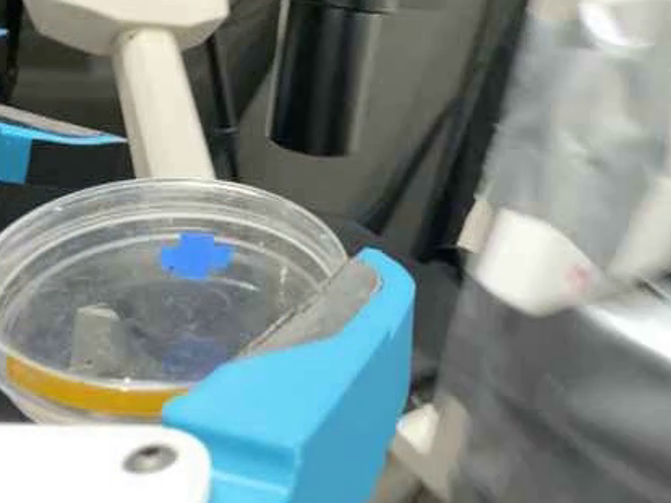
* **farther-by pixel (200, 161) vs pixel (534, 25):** 267 mm.
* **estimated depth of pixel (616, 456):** 207 mm.
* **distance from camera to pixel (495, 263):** 207 mm.
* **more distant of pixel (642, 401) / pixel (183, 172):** Pixel (183, 172).
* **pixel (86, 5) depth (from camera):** 460 mm.
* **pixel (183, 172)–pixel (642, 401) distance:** 340 mm.
